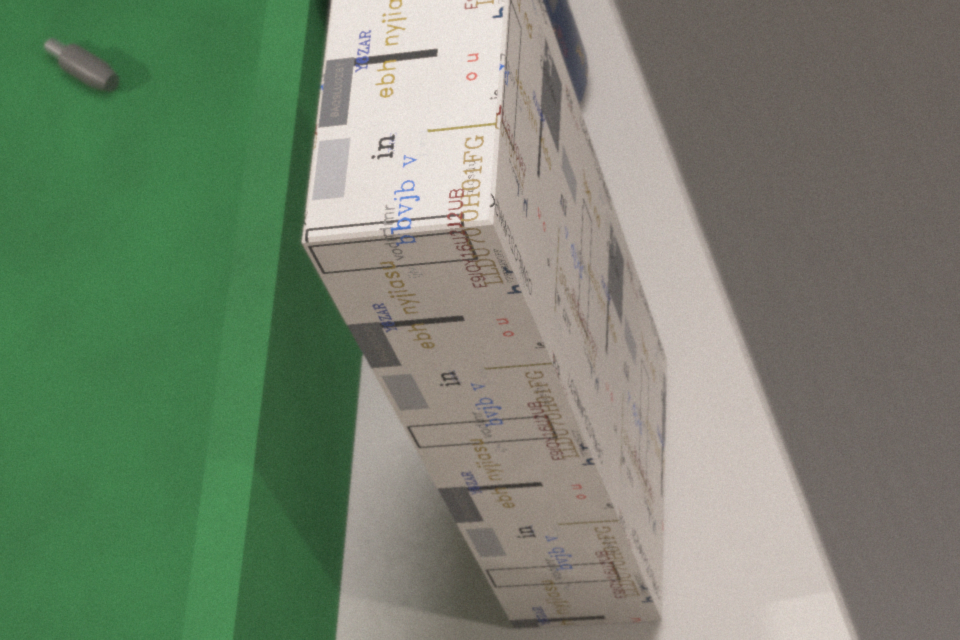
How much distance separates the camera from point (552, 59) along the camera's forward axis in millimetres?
538

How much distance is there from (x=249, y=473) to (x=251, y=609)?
0.115ft

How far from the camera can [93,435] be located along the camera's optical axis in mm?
695

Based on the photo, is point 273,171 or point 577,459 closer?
point 577,459

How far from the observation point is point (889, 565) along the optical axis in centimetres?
160.3

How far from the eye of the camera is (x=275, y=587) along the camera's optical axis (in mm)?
595

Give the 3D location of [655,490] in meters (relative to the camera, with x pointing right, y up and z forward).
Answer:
(0.048, -0.046, 0.625)

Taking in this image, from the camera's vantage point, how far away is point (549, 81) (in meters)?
0.533

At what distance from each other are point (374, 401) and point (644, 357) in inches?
3.72

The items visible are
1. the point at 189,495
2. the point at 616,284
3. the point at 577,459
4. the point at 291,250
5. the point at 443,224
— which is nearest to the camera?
the point at 443,224

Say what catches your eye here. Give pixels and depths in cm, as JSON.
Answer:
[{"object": "plug", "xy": [83, 65], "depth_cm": 76.7}]

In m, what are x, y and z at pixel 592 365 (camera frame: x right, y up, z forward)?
(0.027, -0.011, 0.554)

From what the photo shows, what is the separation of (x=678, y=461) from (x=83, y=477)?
7.08 inches

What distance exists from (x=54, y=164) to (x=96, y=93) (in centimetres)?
3.0

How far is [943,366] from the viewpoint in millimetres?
1677

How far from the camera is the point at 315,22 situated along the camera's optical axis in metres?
0.674

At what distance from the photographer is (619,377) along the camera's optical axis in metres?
0.587

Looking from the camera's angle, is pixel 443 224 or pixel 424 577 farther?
pixel 424 577
